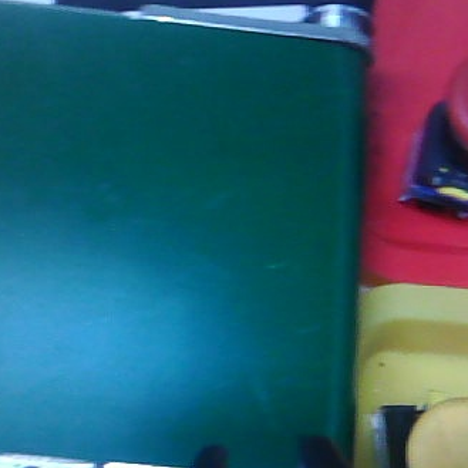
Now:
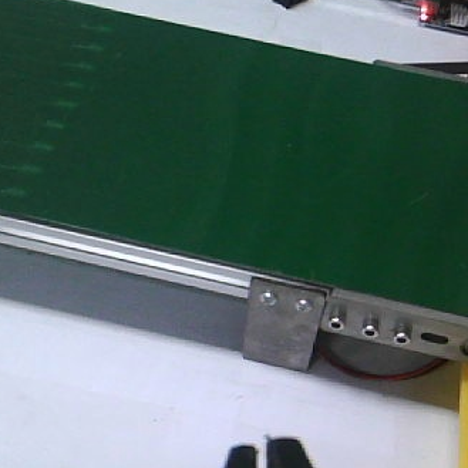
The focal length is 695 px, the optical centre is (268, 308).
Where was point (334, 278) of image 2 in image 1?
[109, 443]
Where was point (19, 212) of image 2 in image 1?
out of view
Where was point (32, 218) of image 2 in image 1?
out of view
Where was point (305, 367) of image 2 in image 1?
hidden
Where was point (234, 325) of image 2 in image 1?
hidden
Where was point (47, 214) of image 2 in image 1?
out of view
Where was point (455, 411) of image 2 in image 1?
out of view
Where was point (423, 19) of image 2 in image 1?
out of view
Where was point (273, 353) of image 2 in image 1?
hidden
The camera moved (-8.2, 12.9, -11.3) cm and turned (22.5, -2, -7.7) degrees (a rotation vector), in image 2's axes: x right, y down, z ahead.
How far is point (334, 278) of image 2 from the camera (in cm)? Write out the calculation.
In image 1: (109, 443)
Lens distortion: small
With the camera's turn undone = (109, 443) rotated by (-22.5, 2, 7.7) degrees = (70, 737)
Parallax in y = 737 - 278 = 459 px
Pixels from centre = 737 - 308 = 429 px
Depth = (focal length * move down - pixels from centre * move ahead) / parallax = (695 * 12.9 - 429 * (-11.3)) / 459 = (8965.5 - (-4847.7)) / 459 = 13813.2 / 459 = 30.1 cm
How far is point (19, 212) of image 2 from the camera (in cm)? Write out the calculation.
In image 1: out of view, so can't triangulate
Depth ≈ 30.8 cm
